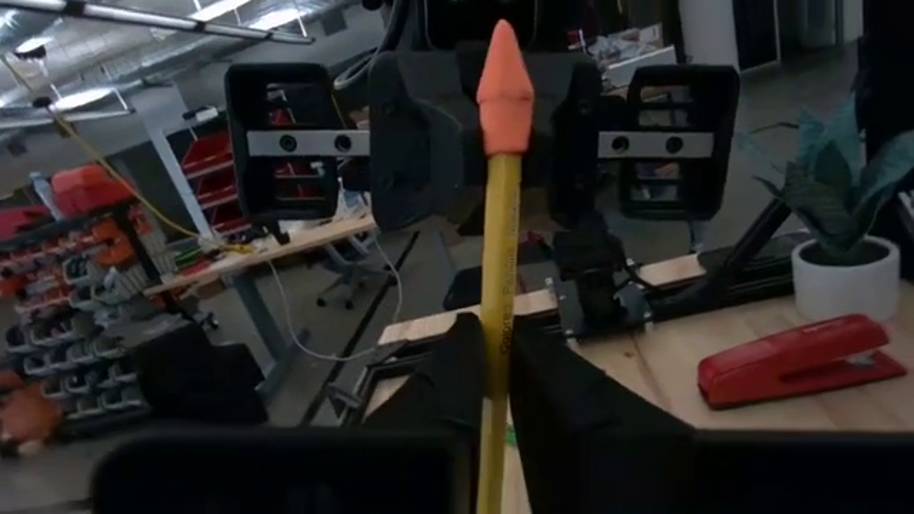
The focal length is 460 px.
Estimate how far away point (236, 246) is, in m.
2.458
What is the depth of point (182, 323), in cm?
208.7
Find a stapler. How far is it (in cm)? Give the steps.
Location: (820, 357)
Opposite edges: (792, 330), (805, 393)
Size in the image = √((805 - 792)² + (393 - 330)²) = 64 px
Physical size ≈ 6.3 cm
Depth = focal length · physical size / size in the image = 460 · 6.3 / 64 = 45.3 cm
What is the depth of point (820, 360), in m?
0.450
